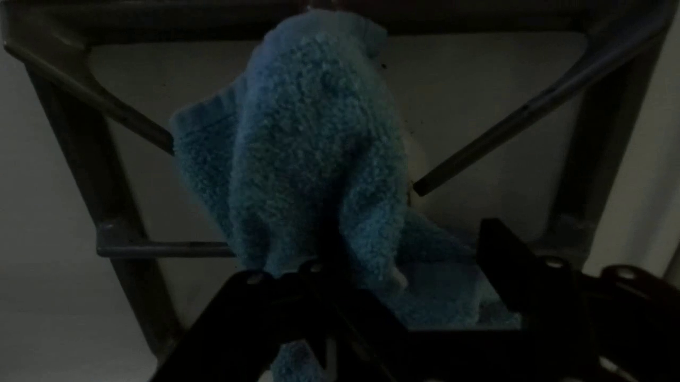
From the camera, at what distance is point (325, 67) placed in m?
0.116

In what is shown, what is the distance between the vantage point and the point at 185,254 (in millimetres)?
201

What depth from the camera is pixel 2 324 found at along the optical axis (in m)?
0.273

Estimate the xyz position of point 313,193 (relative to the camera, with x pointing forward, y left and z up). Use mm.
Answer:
(137, 10, 0)

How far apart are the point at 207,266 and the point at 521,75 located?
0.201m

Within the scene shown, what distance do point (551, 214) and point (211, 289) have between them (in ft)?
0.679

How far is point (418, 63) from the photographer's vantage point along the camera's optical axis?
0.552 ft

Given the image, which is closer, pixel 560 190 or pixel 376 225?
pixel 376 225

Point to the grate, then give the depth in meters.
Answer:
(101, 175), 0.206 meters

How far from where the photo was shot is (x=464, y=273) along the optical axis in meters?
0.169

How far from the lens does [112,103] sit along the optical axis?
156mm

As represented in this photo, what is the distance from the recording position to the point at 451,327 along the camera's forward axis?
0.150 m

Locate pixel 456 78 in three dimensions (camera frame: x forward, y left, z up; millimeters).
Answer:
(171, -50, 50)

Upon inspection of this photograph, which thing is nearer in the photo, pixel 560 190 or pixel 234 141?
pixel 234 141

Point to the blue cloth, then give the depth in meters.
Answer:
[313, 143], 0.126 meters

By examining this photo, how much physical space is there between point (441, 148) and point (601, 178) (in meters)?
0.075

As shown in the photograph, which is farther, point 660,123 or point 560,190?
point 560,190

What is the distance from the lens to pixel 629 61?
0.513 feet

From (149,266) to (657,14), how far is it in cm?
27.6
